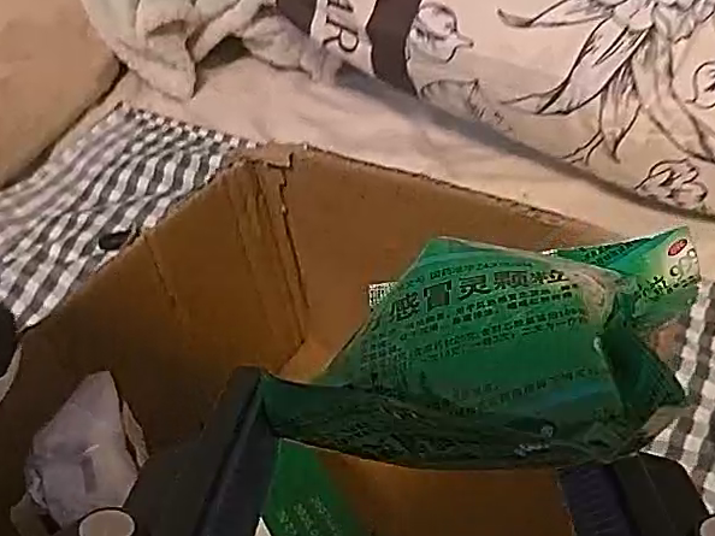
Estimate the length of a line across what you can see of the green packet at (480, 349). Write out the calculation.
Physical span ~ 3.3 cm
Edges: (476, 244), (486, 467)
Span in the image = sqrt((486 - 476)**2 + (467 - 244)**2) = 223 px
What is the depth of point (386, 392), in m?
0.103
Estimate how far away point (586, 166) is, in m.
0.541
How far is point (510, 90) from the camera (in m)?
0.531
